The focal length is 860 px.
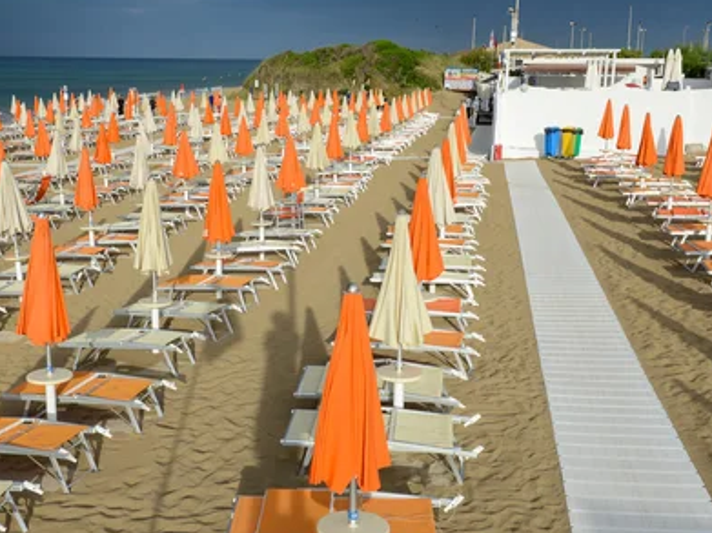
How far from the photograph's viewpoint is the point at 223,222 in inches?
417

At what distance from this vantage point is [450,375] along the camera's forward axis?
8.47 metres

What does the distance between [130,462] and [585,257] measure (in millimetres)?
8759

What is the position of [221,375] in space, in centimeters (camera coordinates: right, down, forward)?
(-136, 110, 865)

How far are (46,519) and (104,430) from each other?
2.88 feet

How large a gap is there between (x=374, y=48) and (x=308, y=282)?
54.5 metres

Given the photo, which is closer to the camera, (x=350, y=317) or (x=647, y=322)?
(x=350, y=317)

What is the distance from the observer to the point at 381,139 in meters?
29.2

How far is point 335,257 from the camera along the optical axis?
535 inches

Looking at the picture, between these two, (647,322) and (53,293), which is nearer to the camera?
(53,293)

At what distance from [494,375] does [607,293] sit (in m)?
3.50

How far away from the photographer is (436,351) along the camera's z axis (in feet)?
30.2

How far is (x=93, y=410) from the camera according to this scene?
772 cm

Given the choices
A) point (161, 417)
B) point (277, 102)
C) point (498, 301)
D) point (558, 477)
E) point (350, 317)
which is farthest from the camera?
point (277, 102)

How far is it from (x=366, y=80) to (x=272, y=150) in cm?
3446

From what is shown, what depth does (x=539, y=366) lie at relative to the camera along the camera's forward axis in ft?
28.7

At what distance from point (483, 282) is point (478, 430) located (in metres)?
4.01

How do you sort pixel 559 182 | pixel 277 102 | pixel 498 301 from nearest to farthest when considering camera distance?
pixel 498 301
pixel 559 182
pixel 277 102

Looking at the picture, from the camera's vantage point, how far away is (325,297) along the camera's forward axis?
447 inches

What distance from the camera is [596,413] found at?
757 cm

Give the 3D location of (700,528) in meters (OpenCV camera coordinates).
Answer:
(2.19, 1.67, 5.76)

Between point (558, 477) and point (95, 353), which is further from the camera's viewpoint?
point (95, 353)

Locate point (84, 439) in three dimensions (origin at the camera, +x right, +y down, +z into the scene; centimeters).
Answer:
(-212, 136, 663)
